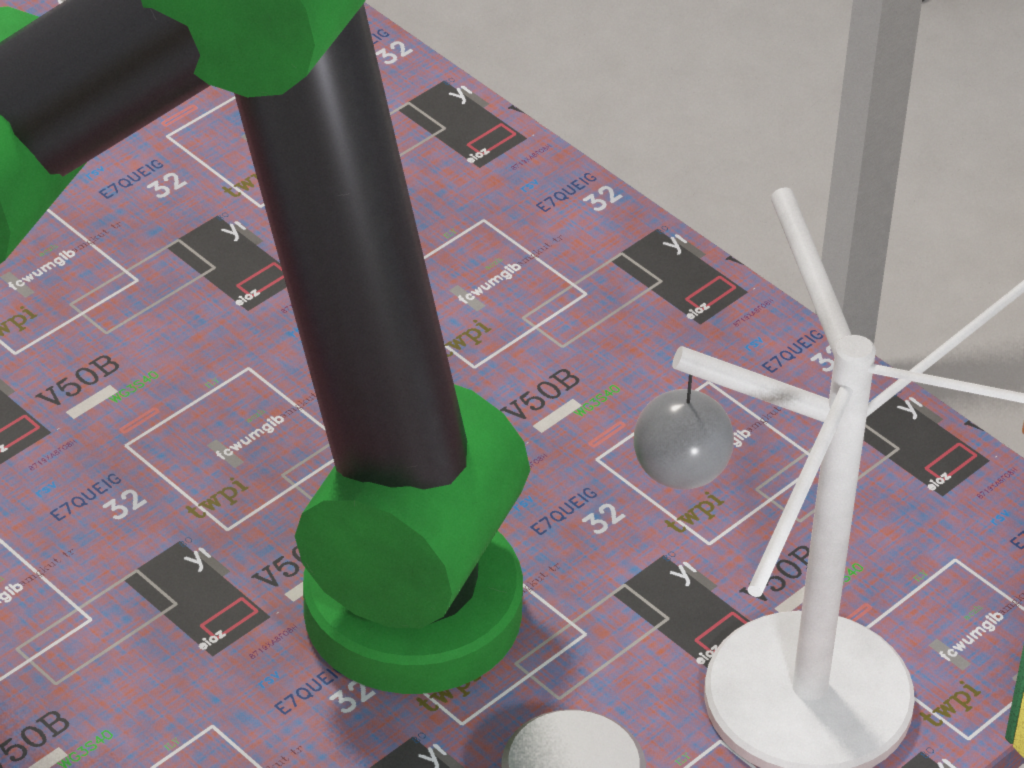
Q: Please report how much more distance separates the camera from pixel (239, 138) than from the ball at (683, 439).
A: Approx. 1.8 ft.
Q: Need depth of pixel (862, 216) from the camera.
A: Approx. 11.1 ft.
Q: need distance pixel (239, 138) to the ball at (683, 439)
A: Approx. 2.1 ft.
